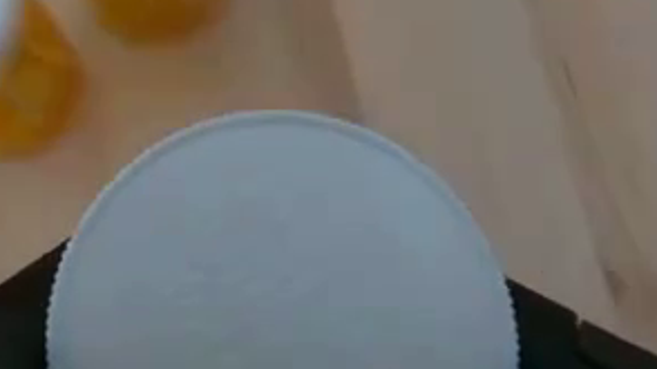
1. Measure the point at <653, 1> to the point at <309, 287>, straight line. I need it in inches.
Around 7.0 in
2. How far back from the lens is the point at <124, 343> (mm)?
Around 73 mm
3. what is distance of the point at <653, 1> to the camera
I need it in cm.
Around 21.6 cm
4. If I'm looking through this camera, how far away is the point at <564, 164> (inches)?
Around 8.5 in
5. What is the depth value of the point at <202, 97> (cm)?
Around 20.0 cm
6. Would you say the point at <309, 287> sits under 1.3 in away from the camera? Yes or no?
No
